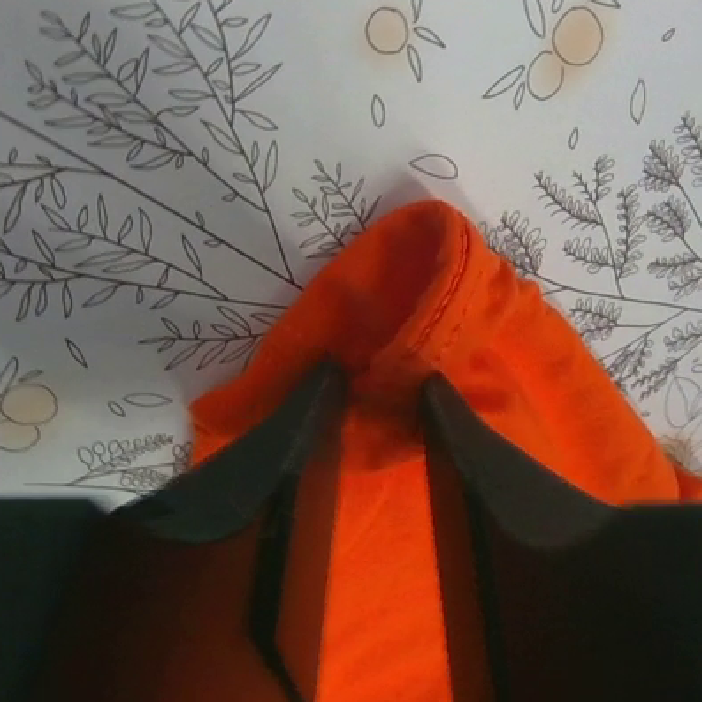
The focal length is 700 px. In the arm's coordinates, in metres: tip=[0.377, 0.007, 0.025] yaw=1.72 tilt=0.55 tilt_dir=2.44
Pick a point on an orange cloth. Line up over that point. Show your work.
Orange cloth: at (416, 301)
Spot straight below the gripper: (377, 381)
Gap right in the picture ≈ 0.008 m
Gap up in the picture ≈ 0.019 m
Picture right, in the arm's axes = (cos(yaw), sin(yaw)) = (cos(1.72), sin(1.72)) = (-0.149, 0.989)
Picture up, in the arm's axes = (-sin(yaw), cos(yaw)) = (-0.989, -0.149)
Move = gap right × picture right + gap up × picture up = 0.008 × (-0.149, 0.989) + 0.019 × (-0.989, -0.149) = (-0.020, 0.005) m
New position = tip + move = (0.377, 0.007) + (-0.020, 0.005) = (0.357, 0.012) m
Distance to move = √((-0.020)² + 0.005²) = 0.021 m
Lined up already (within 0.02 m)? 0.021 ≥ 0.02, so no
